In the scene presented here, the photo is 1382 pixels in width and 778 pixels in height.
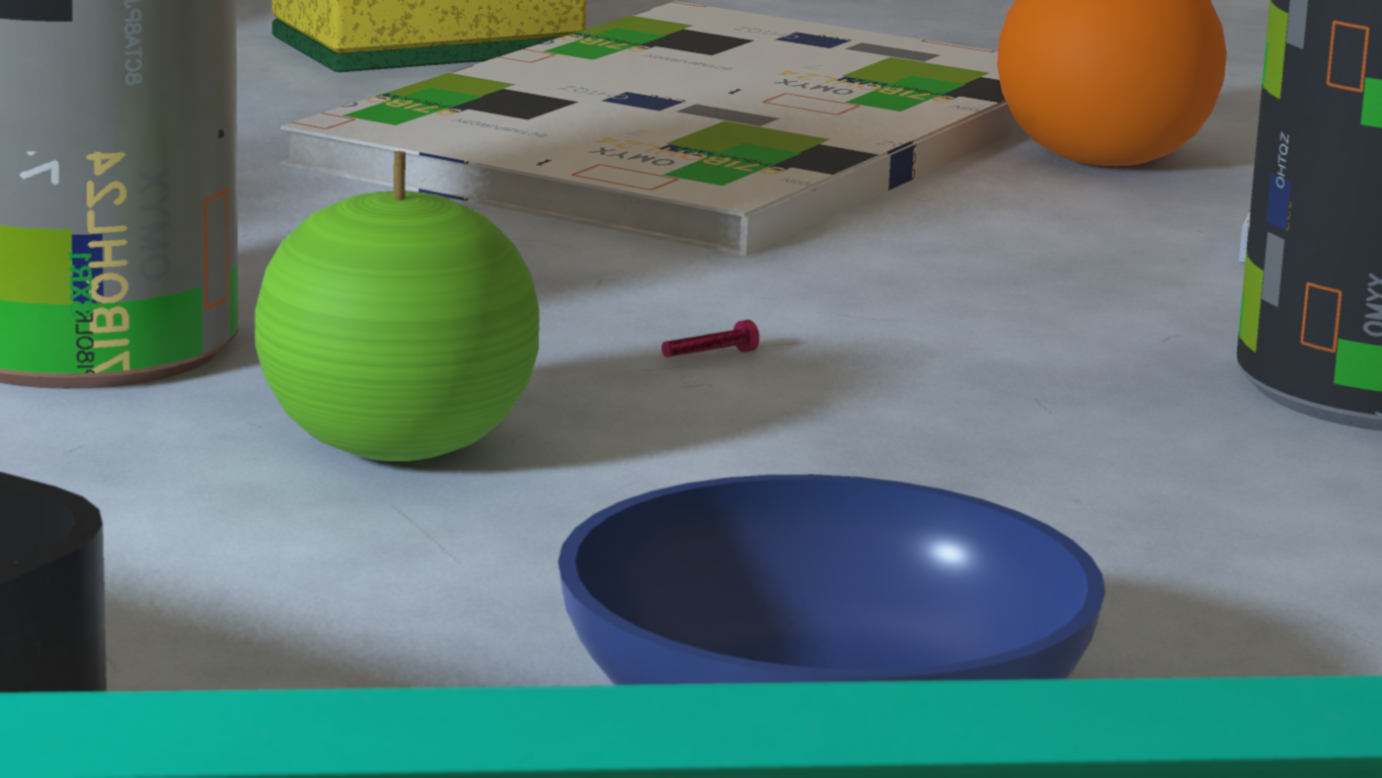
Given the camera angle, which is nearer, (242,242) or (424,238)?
(424,238)

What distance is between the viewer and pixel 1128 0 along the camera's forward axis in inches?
36.97

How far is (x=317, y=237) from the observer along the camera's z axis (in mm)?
688

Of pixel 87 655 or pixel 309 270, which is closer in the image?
pixel 87 655

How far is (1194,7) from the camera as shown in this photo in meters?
0.947

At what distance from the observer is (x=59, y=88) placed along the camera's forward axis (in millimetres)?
719

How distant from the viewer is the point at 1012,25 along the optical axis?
0.958 meters

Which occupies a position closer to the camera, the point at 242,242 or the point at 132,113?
the point at 132,113

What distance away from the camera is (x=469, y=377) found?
0.684 meters

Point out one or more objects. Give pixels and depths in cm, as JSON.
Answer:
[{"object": "book", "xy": [676, 124], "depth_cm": 95.3}, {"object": "bolt", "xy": [715, 341], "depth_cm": 78.2}]

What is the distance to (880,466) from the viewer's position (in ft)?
2.349

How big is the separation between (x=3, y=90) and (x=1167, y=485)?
0.876 ft

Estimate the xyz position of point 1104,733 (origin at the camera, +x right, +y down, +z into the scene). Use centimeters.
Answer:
(4.1, 3.4, 33.1)

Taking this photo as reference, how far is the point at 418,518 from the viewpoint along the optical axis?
675 mm

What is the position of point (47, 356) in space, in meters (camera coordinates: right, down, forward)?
(-0.144, -0.007, 0.738)

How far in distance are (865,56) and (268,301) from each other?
394 millimetres

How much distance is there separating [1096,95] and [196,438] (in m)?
0.329

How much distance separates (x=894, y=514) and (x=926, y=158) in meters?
0.346
